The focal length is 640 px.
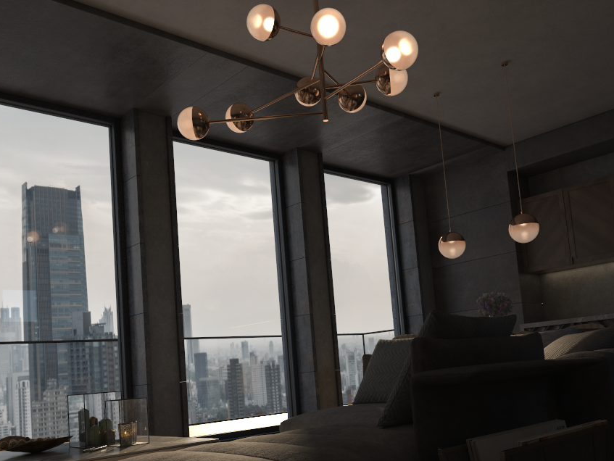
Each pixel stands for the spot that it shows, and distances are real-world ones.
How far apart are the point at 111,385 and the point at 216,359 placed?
1.09m

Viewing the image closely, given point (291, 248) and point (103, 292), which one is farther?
point (291, 248)

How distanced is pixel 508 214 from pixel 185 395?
4.33 metres

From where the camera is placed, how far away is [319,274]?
6.88m

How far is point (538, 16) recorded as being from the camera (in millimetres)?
4902

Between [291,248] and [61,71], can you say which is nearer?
[61,71]

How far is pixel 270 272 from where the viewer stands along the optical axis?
6.78 metres

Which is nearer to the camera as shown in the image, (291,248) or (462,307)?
(291,248)

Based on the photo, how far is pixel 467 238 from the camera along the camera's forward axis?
7.94 m

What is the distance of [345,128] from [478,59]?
157 centimetres

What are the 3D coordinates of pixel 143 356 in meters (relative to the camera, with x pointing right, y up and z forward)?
(-1.38, -1.06, 5.29)

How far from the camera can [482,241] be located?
7.78 m

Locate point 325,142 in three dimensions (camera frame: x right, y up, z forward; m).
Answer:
(0.19, 0.93, 6.95)

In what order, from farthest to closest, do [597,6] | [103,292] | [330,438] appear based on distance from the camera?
1. [103,292]
2. [597,6]
3. [330,438]

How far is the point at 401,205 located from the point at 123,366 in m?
4.31

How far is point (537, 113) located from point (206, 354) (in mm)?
4149

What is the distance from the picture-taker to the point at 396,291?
8.12m

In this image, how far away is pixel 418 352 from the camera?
2.07 metres

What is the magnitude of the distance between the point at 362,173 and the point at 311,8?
367 centimetres

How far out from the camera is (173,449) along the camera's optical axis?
279cm

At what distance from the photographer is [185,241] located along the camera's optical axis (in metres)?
6.14

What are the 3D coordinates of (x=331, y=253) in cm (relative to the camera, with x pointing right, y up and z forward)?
(29, -27, 747)

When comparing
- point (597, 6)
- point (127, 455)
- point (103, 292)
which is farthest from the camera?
point (103, 292)
